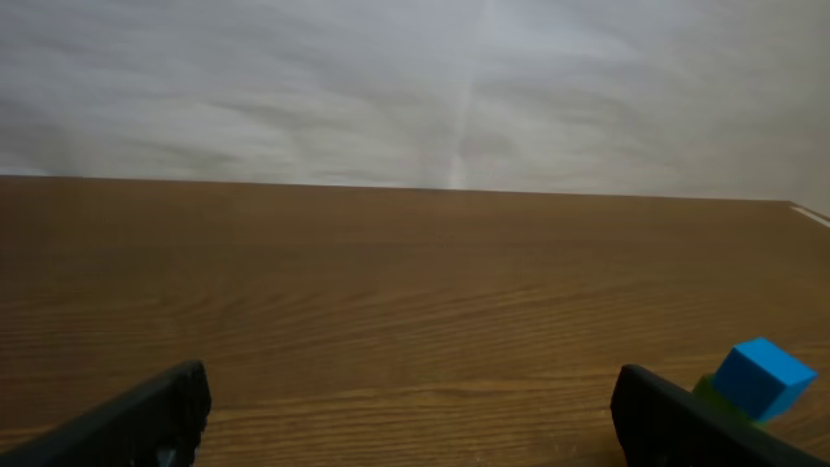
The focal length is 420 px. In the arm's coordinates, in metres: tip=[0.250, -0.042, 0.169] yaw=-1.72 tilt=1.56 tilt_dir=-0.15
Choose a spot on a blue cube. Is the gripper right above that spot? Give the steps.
Blue cube: pixel (763, 378)
Where the gripper would land: below the image
Offset right in the image ≈ 0.200 m
Offset up in the image ≈ 0.111 m
Image right, in the arm's axes = (cos(yaw), sin(yaw)) = (cos(-1.72), sin(-1.72)) = (-0.149, -0.989)
Image up, in the arm's axes = (-sin(yaw), cos(yaw)) = (0.989, -0.149)
Move = offset right × image right + offset up × image up = 0.200 × (-0.149, -0.989) + 0.111 × (0.989, -0.149) = (0.080, -0.214) m
New position = tip + move = (0.250, -0.042) + (0.080, -0.214) = (0.330, -0.256) m
Length of the move = √(0.080² + (-0.214)²) = 0.228 m
Lined up (within 0.02 m)? 0.228 ≥ 0.02, so no
